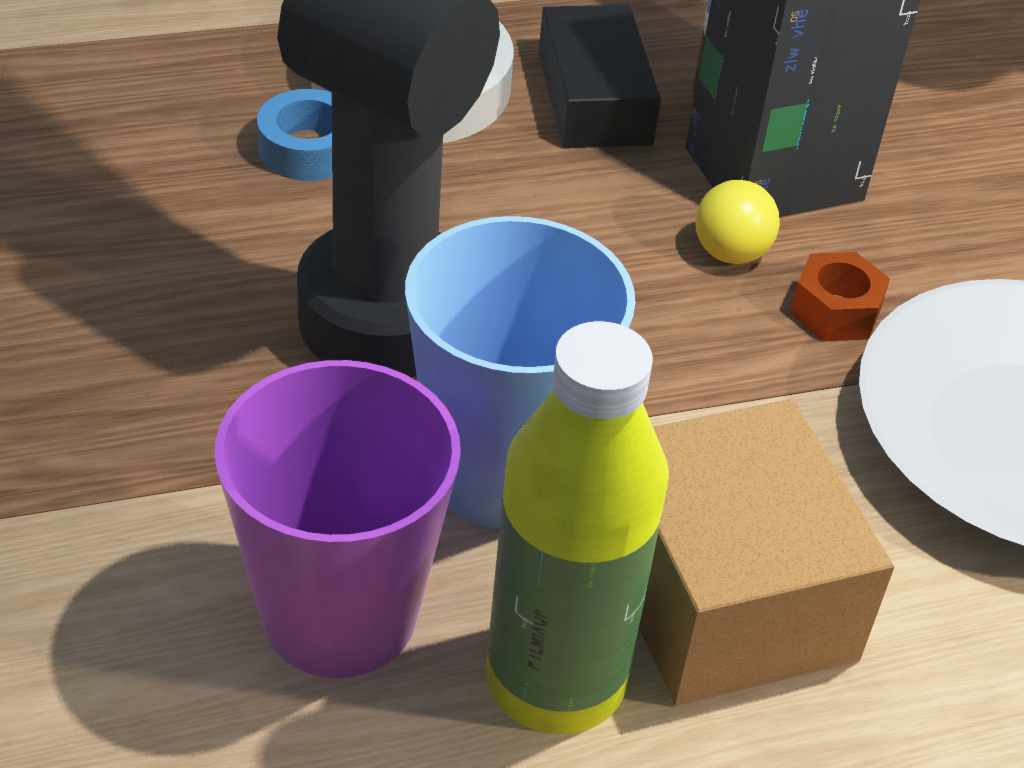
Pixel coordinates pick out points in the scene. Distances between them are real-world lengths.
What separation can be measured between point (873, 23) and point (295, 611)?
0.385 meters

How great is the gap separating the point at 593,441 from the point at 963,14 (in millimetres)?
564

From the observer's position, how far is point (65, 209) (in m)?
0.814

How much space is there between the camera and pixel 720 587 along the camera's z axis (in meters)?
0.605

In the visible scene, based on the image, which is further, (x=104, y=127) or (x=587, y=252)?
(x=104, y=127)

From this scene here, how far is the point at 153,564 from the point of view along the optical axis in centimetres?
67.0

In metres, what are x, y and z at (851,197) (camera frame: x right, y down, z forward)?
(0.171, -0.094, 0.854)

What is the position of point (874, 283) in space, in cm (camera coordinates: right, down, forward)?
(16.8, -4.6, 78.5)

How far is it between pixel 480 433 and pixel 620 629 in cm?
9.9

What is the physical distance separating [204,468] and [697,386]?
22.0cm

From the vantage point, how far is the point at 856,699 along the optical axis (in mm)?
648

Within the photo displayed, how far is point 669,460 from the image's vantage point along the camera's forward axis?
646 mm

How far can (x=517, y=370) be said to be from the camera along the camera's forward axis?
612 millimetres

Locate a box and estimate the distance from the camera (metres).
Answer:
(598,76), 0.867 metres

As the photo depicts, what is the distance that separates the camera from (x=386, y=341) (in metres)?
0.726

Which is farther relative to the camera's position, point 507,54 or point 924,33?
point 924,33

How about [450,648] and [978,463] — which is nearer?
[450,648]

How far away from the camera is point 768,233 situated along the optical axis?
79.6 centimetres
